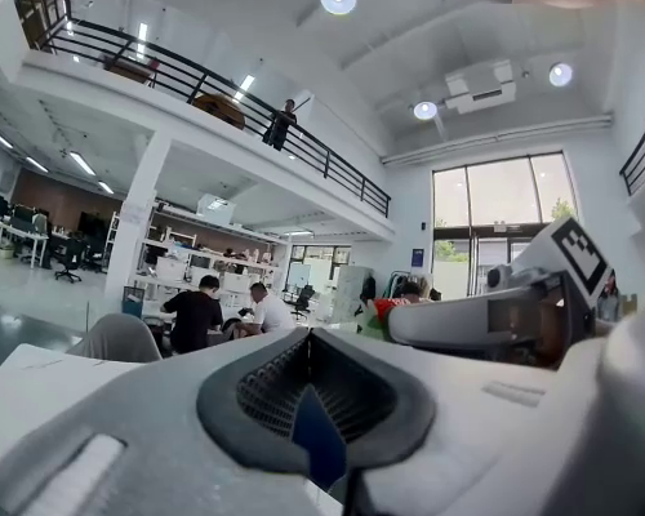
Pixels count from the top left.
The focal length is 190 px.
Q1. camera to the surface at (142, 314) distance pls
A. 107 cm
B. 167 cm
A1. B

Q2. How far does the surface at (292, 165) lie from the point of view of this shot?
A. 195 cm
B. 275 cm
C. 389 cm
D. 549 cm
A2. B

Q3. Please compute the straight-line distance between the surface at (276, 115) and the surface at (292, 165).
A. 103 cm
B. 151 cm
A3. A

